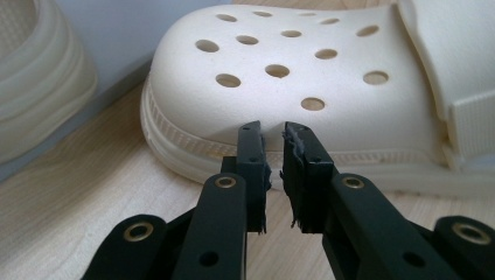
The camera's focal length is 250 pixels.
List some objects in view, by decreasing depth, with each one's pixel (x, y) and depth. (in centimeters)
- white clog shoe: [401, 96], 11.9 cm
- white clog shoe: [47, 75], 10.5 cm

